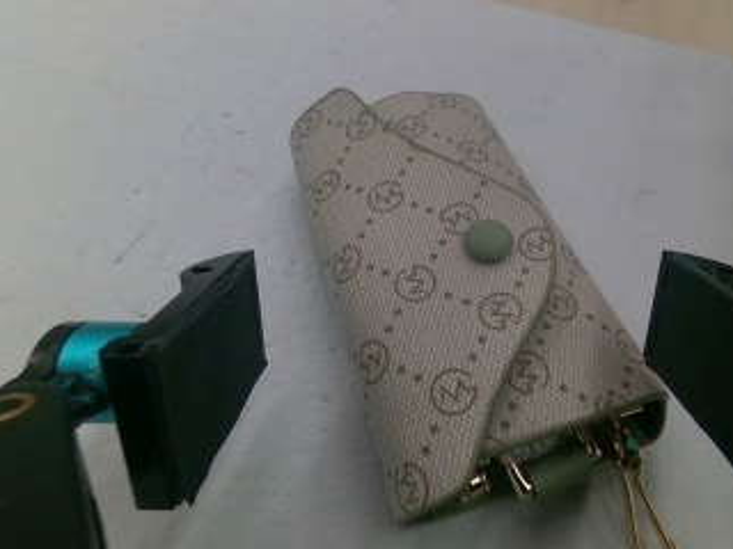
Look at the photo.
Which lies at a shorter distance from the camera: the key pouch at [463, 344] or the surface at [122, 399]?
the surface at [122, 399]
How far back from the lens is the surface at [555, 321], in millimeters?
97 mm
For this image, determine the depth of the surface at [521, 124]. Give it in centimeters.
17.6 cm
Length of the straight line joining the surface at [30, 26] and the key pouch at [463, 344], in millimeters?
222 mm
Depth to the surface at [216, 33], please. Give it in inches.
8.2 in
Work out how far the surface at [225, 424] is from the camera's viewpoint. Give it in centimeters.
8.6 cm
